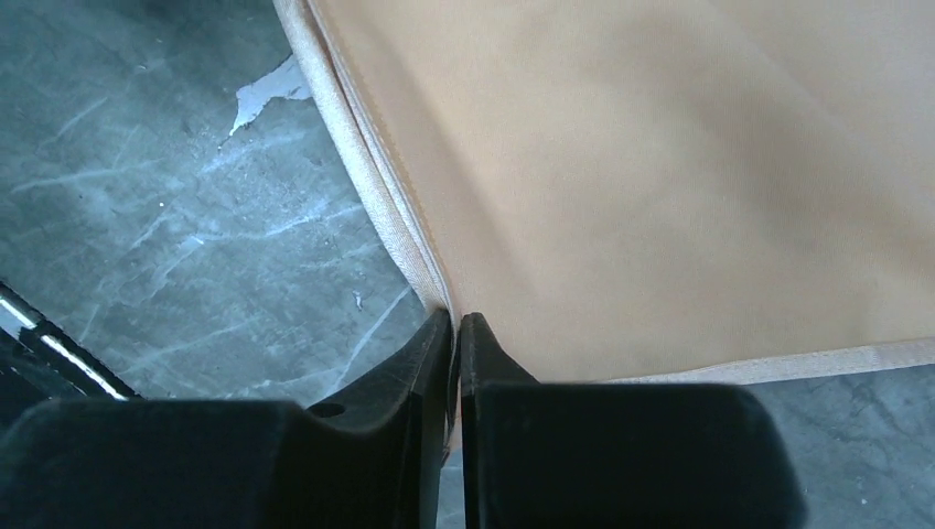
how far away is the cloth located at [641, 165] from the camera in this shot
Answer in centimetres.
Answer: approximately 16.1 cm
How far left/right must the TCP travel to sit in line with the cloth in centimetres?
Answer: right by 6.1 cm
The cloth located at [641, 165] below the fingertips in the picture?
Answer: no
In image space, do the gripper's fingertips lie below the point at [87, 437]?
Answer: no
